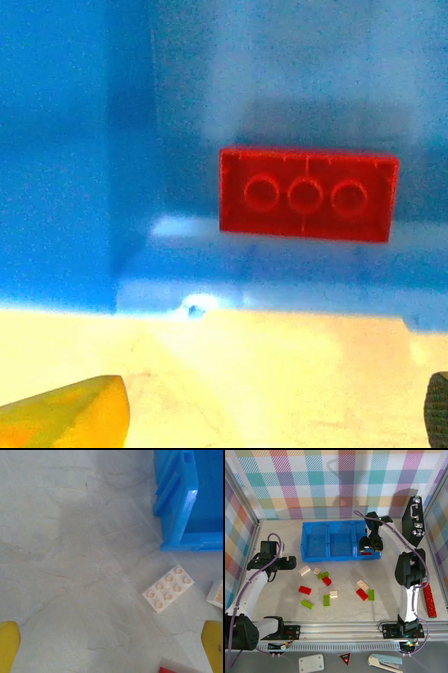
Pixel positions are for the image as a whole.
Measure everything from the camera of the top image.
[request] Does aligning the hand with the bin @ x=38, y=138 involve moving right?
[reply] No
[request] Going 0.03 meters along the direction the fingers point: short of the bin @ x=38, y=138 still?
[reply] Yes
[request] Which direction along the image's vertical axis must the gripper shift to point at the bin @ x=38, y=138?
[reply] up
